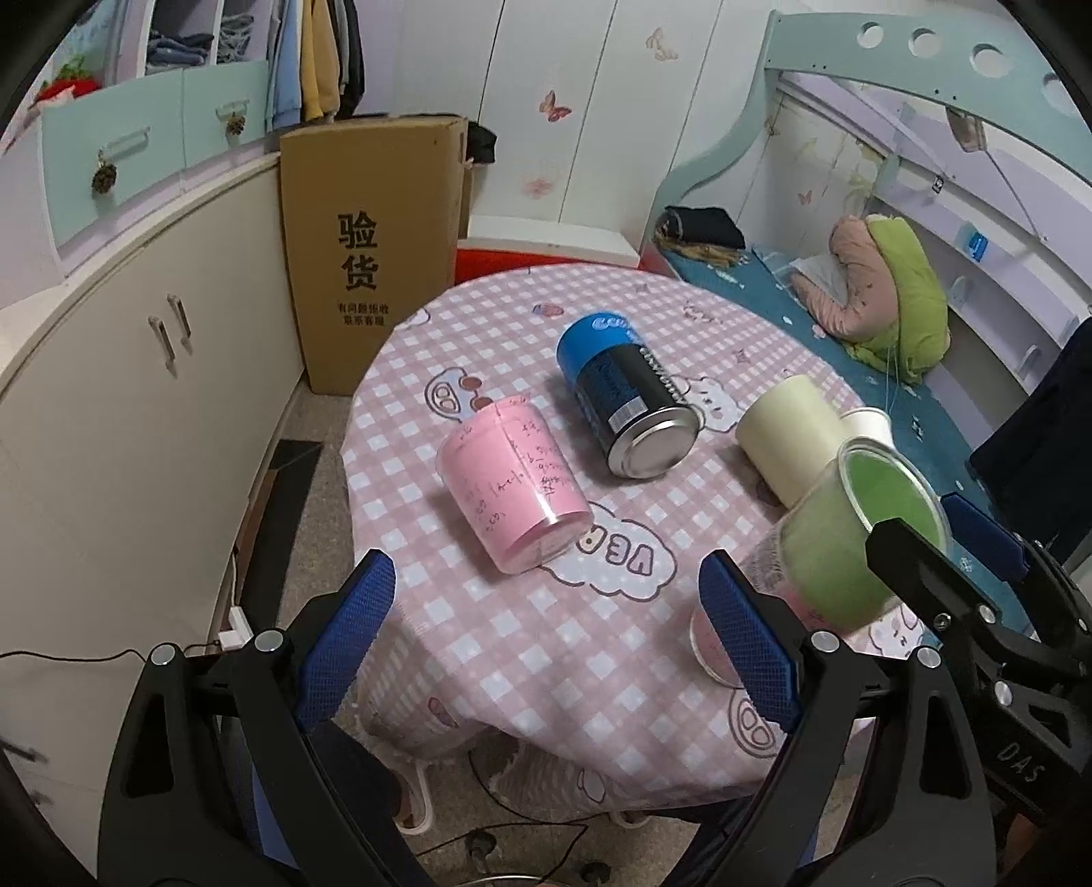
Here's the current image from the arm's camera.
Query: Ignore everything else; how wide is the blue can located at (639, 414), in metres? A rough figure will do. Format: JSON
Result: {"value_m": 0.06}
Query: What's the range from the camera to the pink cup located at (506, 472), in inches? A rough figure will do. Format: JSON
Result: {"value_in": 8}
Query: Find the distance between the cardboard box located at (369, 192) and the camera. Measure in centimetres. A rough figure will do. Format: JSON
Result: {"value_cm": 79}
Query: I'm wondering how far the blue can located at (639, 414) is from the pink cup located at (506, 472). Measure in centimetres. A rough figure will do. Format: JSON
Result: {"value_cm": 9}
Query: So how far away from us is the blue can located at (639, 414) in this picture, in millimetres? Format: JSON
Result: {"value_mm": 236}
